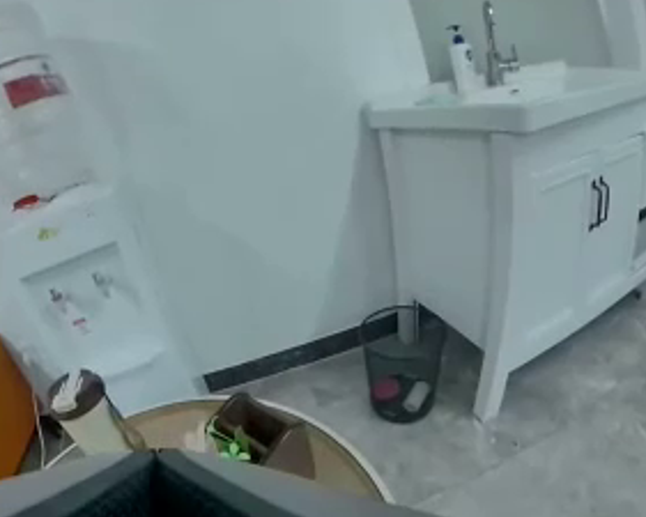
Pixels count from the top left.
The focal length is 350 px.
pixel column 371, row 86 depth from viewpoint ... 1.053 meters
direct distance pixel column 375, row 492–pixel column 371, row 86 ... 1.021 meters
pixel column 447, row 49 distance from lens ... 1.195 meters
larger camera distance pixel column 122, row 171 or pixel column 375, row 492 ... pixel column 122, row 171
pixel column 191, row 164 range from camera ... 0.912 meters
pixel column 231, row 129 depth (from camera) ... 0.928 meters
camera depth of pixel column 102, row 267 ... 0.622 meters
